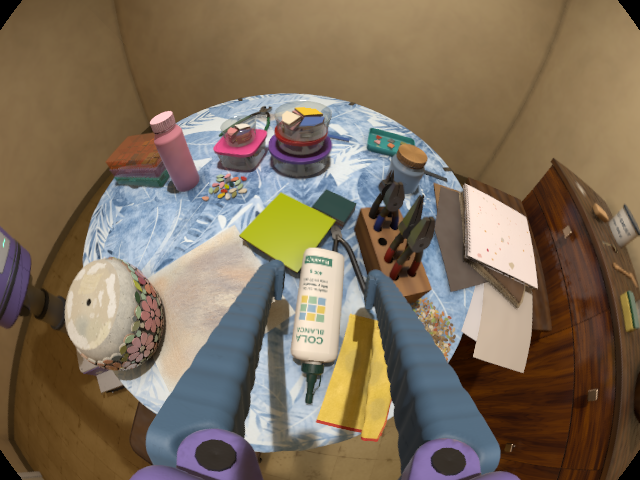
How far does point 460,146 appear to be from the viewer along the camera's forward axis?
149.5 centimetres

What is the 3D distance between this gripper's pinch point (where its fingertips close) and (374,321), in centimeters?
14.1

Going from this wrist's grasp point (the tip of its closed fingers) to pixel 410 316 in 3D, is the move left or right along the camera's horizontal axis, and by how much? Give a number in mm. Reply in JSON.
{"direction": "right", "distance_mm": 58}

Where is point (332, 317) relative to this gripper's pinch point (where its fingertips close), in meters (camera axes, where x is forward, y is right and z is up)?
(0.035, 0.012, -0.059)

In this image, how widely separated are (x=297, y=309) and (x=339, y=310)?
0.065 meters

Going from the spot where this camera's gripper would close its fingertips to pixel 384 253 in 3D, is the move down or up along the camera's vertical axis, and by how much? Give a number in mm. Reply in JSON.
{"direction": "up", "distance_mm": 35}

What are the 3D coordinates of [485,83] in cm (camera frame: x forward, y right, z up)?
(101.3, 111.7, 105.6)

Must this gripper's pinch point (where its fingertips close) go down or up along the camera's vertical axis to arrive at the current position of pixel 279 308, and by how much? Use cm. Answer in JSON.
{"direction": "down", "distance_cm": 5.9}

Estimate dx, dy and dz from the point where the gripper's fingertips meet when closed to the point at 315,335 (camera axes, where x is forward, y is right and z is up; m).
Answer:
(0.014, -0.013, -0.080)

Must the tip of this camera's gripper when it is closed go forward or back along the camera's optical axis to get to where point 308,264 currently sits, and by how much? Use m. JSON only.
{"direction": "forward", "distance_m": 0.065}

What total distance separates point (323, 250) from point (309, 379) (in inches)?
8.05

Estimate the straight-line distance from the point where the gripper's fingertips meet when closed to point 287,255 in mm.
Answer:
128

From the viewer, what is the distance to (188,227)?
0.451 metres

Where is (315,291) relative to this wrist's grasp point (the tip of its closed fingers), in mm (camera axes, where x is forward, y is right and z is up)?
(43, -13, -20)

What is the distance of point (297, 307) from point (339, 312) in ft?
0.215

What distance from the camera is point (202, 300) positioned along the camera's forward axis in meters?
0.370

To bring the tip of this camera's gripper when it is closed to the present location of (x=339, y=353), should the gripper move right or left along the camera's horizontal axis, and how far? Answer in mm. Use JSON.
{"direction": "right", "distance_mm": 25}

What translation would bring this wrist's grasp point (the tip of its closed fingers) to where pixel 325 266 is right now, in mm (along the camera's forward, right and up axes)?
(66, 2, 15)

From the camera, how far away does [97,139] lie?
1306mm

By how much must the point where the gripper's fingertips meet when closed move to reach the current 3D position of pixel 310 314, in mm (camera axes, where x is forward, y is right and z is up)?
(26, -20, -51)
